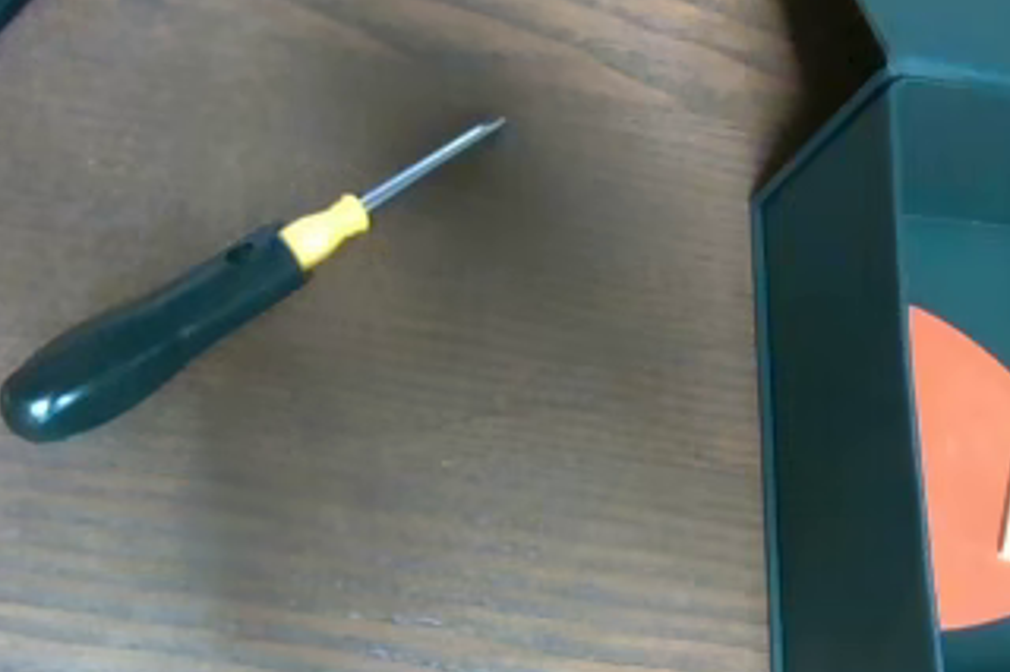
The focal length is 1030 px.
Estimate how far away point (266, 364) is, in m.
0.270
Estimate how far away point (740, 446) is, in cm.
30.1
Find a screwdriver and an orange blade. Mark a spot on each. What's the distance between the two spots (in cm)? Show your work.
Screwdriver: pixel (121, 354), depth: about 24.4 cm
Orange blade: pixel (983, 418), depth: about 30.9 cm
Difference in the image plane: about 23.0 cm
Depth difference = 30.9 - 24.4 = 6.5 cm
Straight-line distance = sqrt(difference in the image plane^2 + depth difference^2) = sqrt(23.0^2 + 6.5^2) = 23.9 cm
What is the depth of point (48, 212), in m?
0.262
